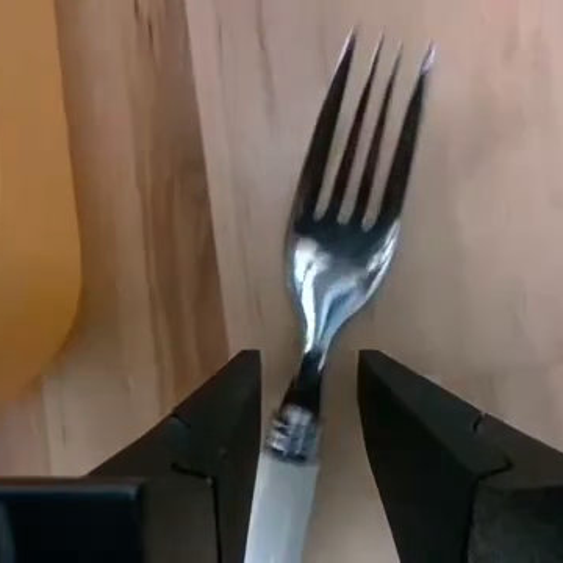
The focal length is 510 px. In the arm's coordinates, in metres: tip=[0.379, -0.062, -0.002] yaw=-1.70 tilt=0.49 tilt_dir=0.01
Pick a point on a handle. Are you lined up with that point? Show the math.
Handle: pixel (285, 479)
Spot straight below the gripper: (315, 373)
Error right in the picture ≈ -0.007 m
Error up in the picture ≈ -0.022 m
Picture right, in the arm's axes = (cos(yaw), sin(yaw)) = (cos(-1.70), sin(-1.70)) = (-0.129, -0.992)
Picture up, in the arm's axes = (-sin(yaw), cos(yaw)) = (0.992, -0.129)
Move = error right × picture right + error up × picture up = -0.007 × (-0.129, -0.992) + (-0.022) × (0.992, -0.129) = (-0.021, 0.010) m
New position = tip + move = (0.379, -0.062) + (-0.021, 0.010) = (0.358, -0.052) m
Length of the move = √((-0.021)² + 0.010²) = 0.023 m
Lined up (within 0.02 m)? 0.023 ≥ 0.02, so no
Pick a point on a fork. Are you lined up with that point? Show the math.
Fork: pixel (340, 249)
Spot straight below the gripper: (315, 373)
Error right in the picture ≈ 0.005 m
Error up in the picture ≈ 0.028 m
Picture right, in the arm's axes = (cos(yaw), sin(yaw)) = (cos(-1.70), sin(-1.70)) = (-0.129, -0.992)
Picture up, in the arm's axes = (-sin(yaw), cos(yaw)) = (0.992, -0.129)
Move = error right × picture right + error up × picture up = 0.005 × (-0.129, -0.992) + 0.028 × (0.992, -0.129) = (0.027, -0.009) m
New position = tip + move = (0.379, -0.062) + (0.027, -0.009) = (0.406, -0.071) m
Length of the move = √(0.027² + (-0.009)²) = 0.028 m
Lined up (within 0.02 m)? 0.028 ≥ 0.02, so no
